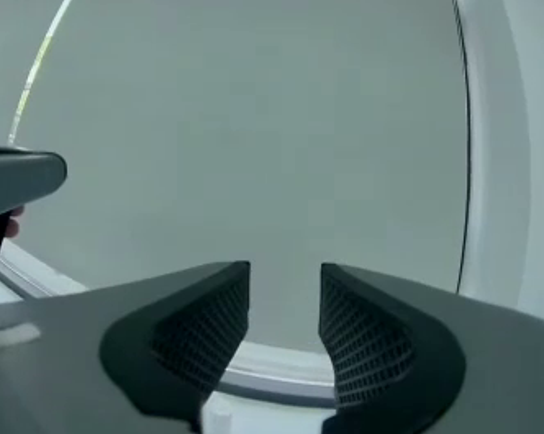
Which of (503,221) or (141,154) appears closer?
(503,221)

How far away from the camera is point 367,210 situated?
64.3 centimetres

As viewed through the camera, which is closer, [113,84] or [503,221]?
[503,221]

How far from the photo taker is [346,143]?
63.1 cm

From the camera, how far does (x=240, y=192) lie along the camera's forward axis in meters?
0.66

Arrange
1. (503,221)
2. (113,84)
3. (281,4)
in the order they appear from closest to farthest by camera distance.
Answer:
(503,221) < (281,4) < (113,84)

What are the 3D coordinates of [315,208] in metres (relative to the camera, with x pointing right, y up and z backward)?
(0.114, 0.019, -0.651)

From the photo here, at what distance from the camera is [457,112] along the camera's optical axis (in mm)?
599

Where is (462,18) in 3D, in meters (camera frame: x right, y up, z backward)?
(0.704, 0.660, -0.548)

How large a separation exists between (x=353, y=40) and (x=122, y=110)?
77.7cm

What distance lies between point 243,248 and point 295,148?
0.989ft

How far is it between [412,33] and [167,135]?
853 millimetres

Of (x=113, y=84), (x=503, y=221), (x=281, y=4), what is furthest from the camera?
(x=113, y=84)

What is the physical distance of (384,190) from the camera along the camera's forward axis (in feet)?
2.09

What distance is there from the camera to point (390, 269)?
652mm

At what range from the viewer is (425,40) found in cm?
58.0

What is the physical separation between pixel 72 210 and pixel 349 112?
926mm

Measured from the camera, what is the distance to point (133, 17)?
0.64 metres

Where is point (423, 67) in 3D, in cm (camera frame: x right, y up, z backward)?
(48.1, 43.7, -59.1)

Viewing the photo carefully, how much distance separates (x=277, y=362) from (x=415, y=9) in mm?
1364

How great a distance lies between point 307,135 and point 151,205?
1.592 feet

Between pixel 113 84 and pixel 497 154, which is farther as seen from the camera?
pixel 113 84

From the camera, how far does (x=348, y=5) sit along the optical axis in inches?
23.04
